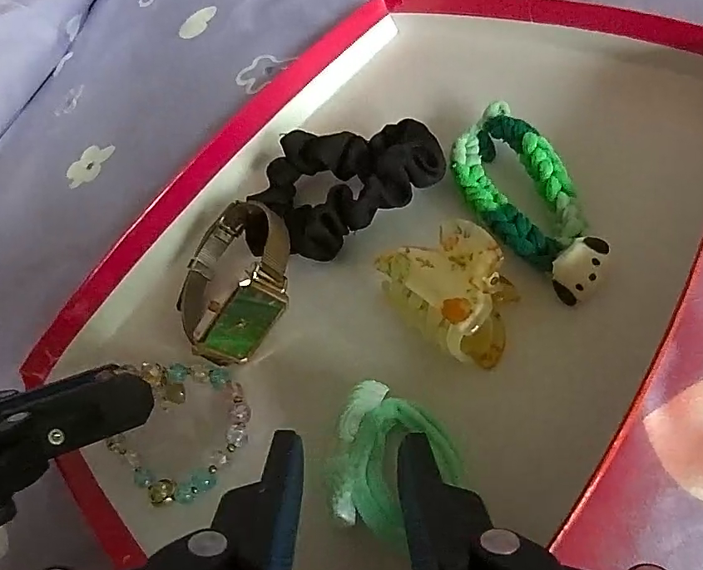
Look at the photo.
Is it more than 90 millimeters from the camera to the spot at (x=361, y=480)? Return a boolean.
=> true
What distance separates the spot at (x=586, y=27) from the spot at (x=392, y=160)? A rough figure will do.
=> They're about 125 millimeters apart.
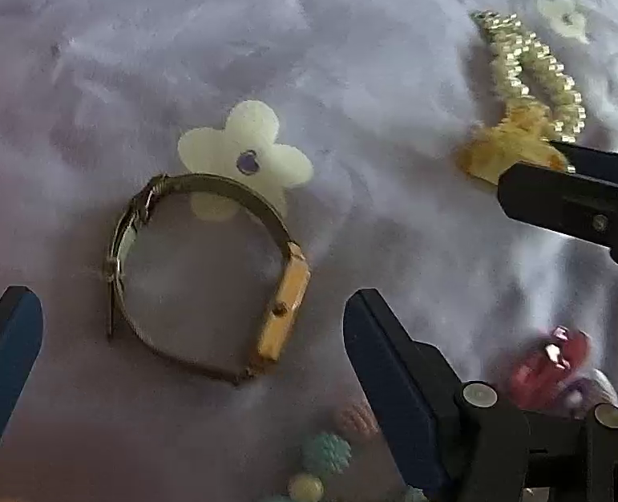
Is it more than 60 millimeters from the camera to the spot at (x=551, y=212)? Return a boolean.
=> true
What distance separates the spot at (x=58, y=199) from the spot at (x=551, y=212)? A rough figure will do.
=> They're about 157 millimeters apart.
